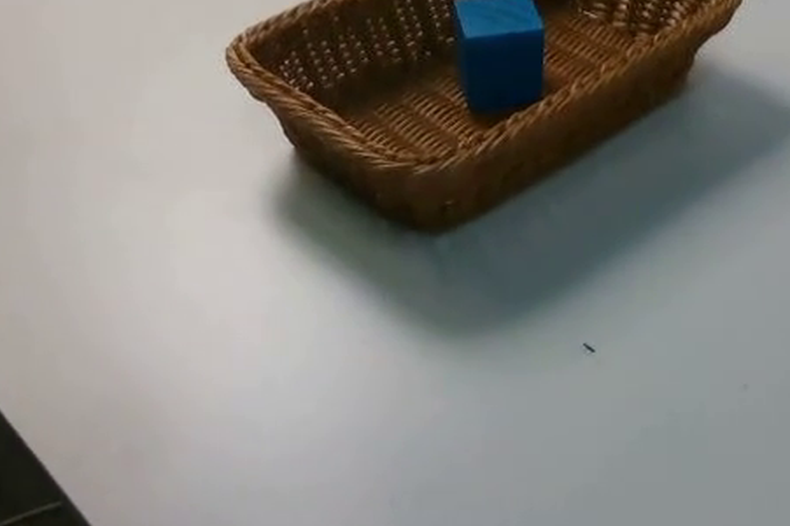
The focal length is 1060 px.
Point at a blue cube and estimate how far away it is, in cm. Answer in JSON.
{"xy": [498, 23], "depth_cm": 66.4}
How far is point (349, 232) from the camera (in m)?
0.629
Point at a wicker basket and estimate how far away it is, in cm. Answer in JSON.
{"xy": [354, 72], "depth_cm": 71.3}
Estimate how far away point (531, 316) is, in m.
0.577
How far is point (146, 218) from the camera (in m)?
0.641
